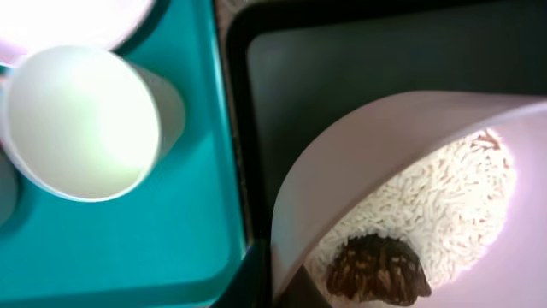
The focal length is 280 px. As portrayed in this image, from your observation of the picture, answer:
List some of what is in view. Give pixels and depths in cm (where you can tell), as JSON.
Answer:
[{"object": "cup", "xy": [81, 124], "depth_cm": 16.6}, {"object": "pink bowl", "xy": [359, 162]}]

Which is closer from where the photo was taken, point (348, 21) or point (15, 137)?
point (15, 137)

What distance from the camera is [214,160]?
0.730 feet

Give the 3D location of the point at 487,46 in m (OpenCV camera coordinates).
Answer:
(0.158, -0.077, 0.201)

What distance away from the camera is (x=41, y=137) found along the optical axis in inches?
5.77

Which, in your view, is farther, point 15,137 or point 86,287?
point 86,287

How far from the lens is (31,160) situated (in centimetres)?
14.0

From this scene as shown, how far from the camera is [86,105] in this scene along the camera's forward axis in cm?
16.7

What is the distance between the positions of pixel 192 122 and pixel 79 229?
0.464 ft

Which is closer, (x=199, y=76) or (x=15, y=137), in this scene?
(x=15, y=137)

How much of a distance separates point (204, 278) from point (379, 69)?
22.6 cm

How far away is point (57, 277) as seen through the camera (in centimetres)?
25.0

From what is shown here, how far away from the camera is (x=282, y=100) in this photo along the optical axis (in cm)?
21.0

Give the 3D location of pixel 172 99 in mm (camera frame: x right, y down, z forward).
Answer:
(-68, -36, 190)

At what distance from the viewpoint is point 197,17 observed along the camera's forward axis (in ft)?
0.654

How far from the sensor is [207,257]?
0.796 ft

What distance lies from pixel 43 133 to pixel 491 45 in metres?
0.296

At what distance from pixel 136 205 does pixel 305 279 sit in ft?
0.680
